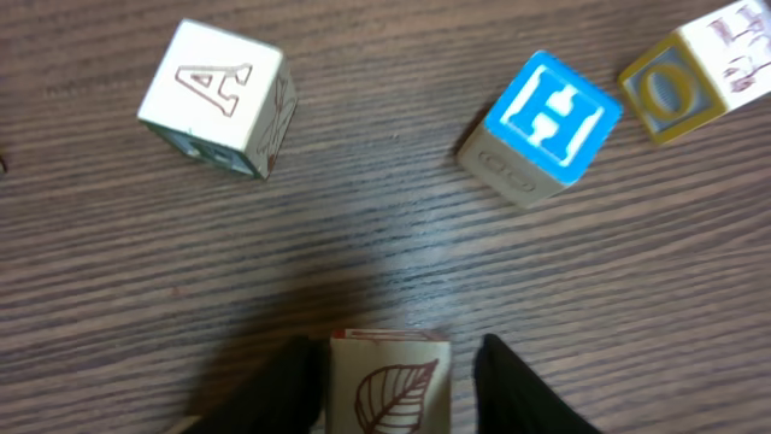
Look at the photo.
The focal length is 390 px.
Question: how wide would u say the cube at pixel (534, 144) is
(Unit: meters)
Answer: 0.030 m

Question: Could you estimate how far the cube at pixel (534, 144) is from the camera, in meters?
Answer: 0.105 m

